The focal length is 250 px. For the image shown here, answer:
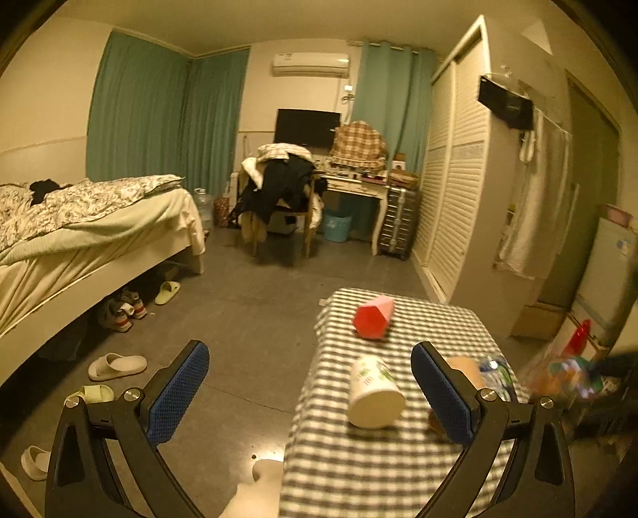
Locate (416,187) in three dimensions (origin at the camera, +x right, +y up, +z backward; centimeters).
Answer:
(103.8, 84.2, -214.1)

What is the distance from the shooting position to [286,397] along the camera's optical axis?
2.760ft

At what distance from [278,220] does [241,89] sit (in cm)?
191.8

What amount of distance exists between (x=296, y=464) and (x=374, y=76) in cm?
309.6

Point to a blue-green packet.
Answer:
[497, 373]

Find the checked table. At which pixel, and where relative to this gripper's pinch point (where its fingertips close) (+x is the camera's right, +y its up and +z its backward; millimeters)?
[359,470], offset (55, -182, -71)

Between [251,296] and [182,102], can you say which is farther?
[182,102]

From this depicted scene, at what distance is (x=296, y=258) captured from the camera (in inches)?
81.58

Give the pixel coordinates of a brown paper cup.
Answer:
(465, 368)

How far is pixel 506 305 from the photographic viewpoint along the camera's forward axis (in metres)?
1.176

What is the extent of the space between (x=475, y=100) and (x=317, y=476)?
1.904 metres

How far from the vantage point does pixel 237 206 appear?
188.6cm

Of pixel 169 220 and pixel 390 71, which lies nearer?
pixel 169 220

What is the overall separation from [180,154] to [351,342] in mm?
3661

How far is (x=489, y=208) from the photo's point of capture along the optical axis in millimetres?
1008

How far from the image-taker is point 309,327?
4.102 feet

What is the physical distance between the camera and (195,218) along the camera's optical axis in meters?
1.395

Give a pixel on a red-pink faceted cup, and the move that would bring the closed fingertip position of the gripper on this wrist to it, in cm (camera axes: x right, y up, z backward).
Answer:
(373, 317), offset (11.0, -4.2, -28.2)

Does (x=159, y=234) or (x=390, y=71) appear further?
(x=390, y=71)

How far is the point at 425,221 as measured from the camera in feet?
6.817

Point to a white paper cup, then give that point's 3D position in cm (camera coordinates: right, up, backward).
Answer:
(373, 393), at (6.9, -13.1, -23.9)

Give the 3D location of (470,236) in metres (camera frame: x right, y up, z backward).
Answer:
(0.861, 0.194, -1.106)
